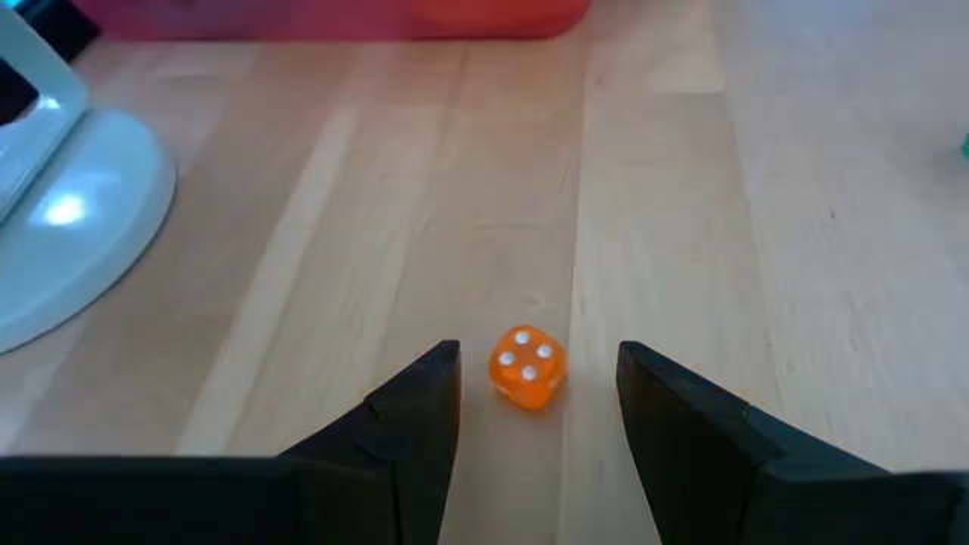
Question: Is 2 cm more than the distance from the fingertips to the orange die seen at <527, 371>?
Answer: yes

